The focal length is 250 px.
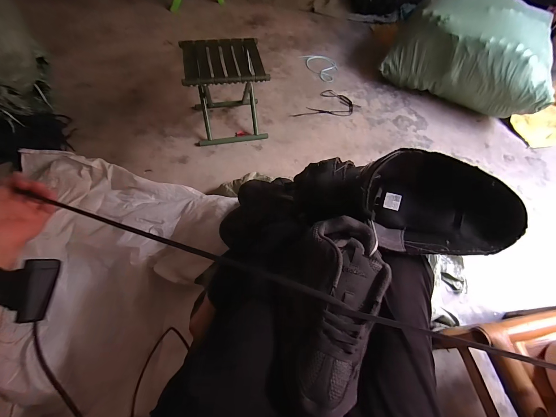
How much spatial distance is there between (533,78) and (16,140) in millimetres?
2192

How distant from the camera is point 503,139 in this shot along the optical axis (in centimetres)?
128.7

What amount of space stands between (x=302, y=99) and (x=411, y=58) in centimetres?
59.4

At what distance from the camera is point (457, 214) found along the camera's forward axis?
41.3 cm

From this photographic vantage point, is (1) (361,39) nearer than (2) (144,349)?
No

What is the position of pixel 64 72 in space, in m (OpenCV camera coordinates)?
(-1.079, -0.688, 1.281)

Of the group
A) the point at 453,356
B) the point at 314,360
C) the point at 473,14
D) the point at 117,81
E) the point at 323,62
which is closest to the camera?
the point at 314,360

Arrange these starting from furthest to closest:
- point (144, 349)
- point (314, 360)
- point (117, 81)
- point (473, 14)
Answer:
point (117, 81) > point (473, 14) > point (144, 349) > point (314, 360)

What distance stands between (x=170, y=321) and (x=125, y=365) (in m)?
0.134

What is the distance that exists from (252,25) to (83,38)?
1059 millimetres

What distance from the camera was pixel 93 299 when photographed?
74.4 centimetres

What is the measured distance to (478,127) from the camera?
1.321 meters

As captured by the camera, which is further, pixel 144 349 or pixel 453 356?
pixel 453 356

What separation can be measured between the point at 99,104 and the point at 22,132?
339 mm

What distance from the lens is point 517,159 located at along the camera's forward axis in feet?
4.063

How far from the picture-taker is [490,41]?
1.100m

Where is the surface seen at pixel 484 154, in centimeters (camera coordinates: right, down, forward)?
(101.4, -26.8, 124.4)

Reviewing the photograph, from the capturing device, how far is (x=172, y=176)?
102.9 centimetres

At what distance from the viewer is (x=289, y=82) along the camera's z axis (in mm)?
1416

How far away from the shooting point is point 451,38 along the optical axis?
116.7cm

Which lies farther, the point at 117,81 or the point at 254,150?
the point at 117,81

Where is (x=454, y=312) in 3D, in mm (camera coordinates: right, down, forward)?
(585, 344, 836)

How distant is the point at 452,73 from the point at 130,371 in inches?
67.96
